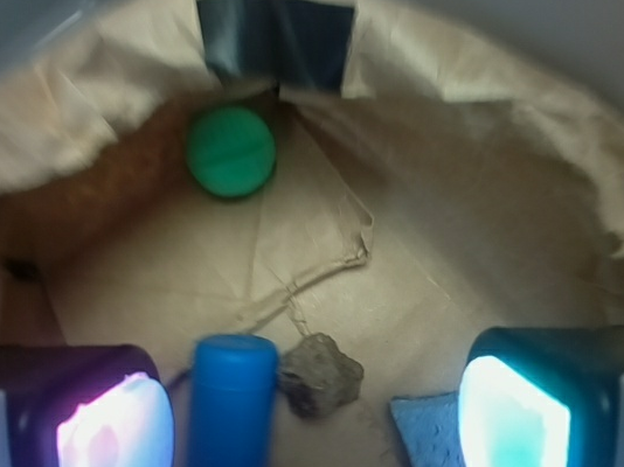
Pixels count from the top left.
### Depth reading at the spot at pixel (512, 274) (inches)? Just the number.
6.7

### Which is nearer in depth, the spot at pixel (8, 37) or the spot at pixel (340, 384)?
spot at pixel (340, 384)

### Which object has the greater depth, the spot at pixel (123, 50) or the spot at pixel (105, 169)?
spot at pixel (105, 169)

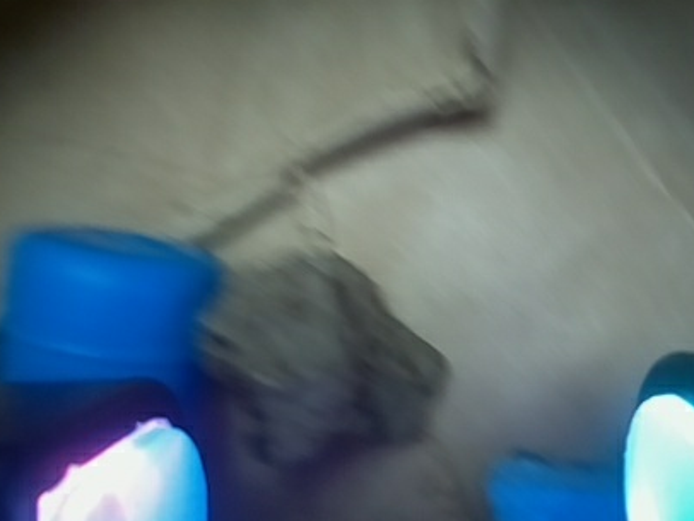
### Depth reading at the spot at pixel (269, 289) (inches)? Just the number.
3.1

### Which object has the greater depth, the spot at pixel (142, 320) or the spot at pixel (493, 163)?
spot at pixel (493, 163)

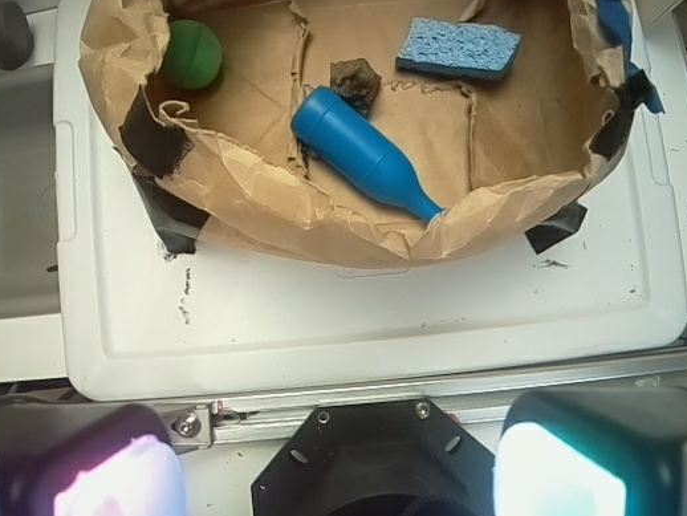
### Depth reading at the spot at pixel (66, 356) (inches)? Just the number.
10.6

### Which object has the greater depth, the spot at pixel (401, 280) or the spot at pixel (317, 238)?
spot at pixel (401, 280)

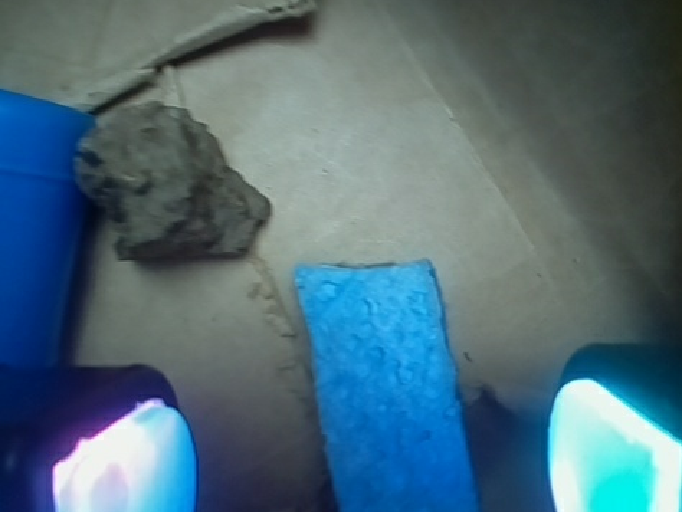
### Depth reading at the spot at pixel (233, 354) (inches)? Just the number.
4.5

